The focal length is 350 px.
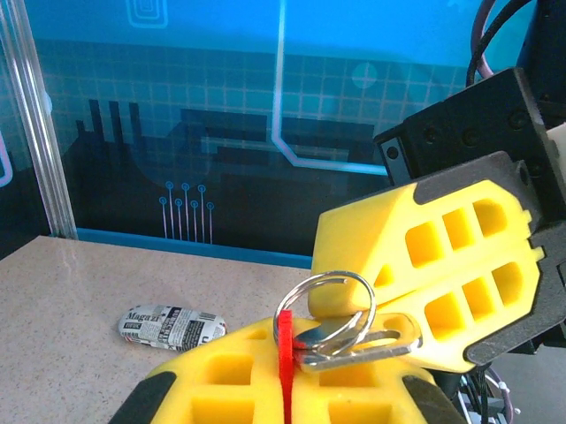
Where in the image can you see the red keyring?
[284,380]

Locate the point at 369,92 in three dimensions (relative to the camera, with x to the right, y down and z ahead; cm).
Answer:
(15.5, -21.4, 61.6)

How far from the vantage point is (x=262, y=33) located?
0.598 meters

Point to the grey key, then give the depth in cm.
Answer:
[376,346], 7.1 cm

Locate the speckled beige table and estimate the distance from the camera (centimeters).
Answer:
[62, 300], 58.5 centimeters

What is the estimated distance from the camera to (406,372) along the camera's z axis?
6.4 cm

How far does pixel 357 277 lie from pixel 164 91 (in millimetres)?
682

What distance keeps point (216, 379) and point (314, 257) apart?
0.042 metres

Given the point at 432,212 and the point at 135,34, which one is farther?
the point at 135,34

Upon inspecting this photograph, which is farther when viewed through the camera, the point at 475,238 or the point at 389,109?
the point at 389,109

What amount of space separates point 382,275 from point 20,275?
2.510 ft

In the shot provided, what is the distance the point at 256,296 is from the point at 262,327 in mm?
559

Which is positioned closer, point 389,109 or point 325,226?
point 325,226

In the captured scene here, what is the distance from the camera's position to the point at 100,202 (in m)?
0.794

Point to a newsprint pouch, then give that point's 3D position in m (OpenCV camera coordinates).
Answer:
[171,324], at (-0.164, 0.166, 0.502)

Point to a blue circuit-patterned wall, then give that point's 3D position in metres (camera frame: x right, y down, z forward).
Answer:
(221, 88), at (-0.116, -0.232, 0.648)

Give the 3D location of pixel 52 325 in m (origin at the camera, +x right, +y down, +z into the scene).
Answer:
(-0.360, 0.179, 0.533)

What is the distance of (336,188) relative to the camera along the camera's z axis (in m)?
0.701

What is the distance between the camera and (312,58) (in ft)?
1.984

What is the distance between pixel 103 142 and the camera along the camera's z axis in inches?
28.69

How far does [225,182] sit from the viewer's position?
2.391 feet

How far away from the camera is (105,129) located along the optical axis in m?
0.714
